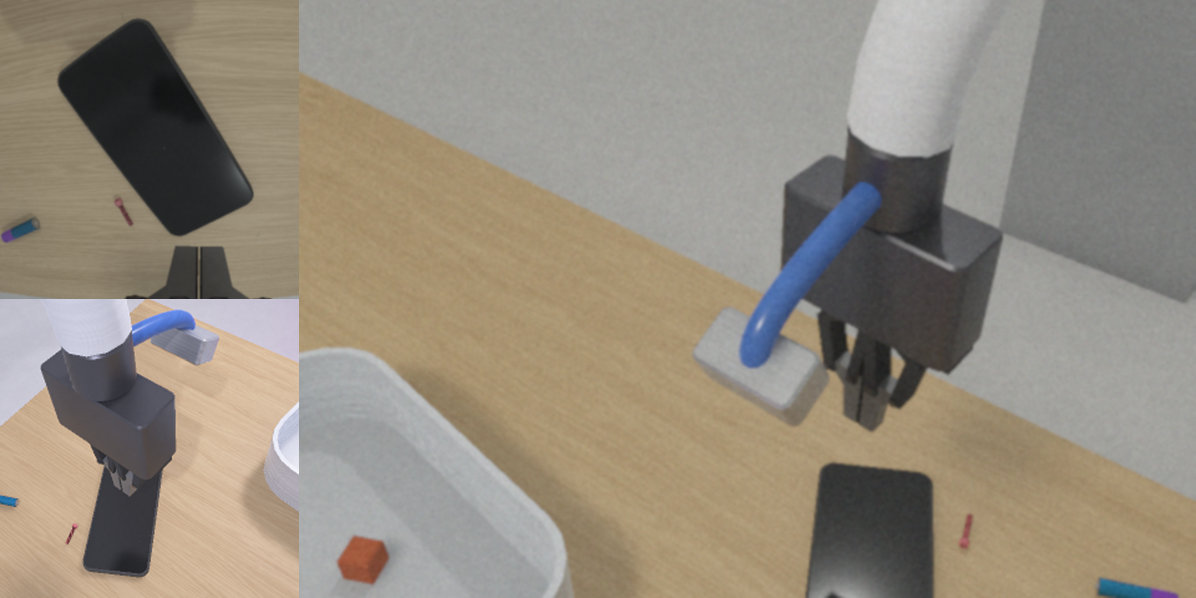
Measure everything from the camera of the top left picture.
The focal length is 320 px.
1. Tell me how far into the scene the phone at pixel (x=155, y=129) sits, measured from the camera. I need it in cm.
20.7cm
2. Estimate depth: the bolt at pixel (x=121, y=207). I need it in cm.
23.9cm
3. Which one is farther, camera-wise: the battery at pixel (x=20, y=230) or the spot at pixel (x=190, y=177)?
The battery at pixel (x=20, y=230)
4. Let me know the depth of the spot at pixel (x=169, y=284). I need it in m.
0.104m
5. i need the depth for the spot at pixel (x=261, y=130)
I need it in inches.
8.1in
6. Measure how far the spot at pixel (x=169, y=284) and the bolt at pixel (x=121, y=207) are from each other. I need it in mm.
138mm
